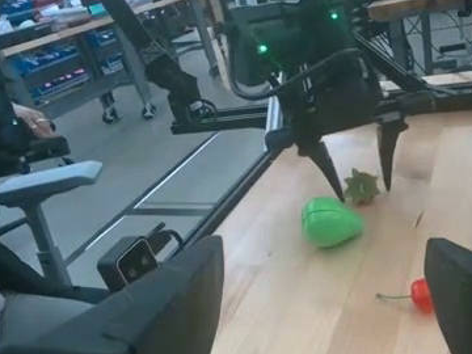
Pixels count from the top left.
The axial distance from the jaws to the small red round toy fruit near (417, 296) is 17 cm.
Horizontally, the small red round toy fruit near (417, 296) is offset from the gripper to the right.
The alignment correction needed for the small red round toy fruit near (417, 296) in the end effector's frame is 9 cm right and 13 cm down.
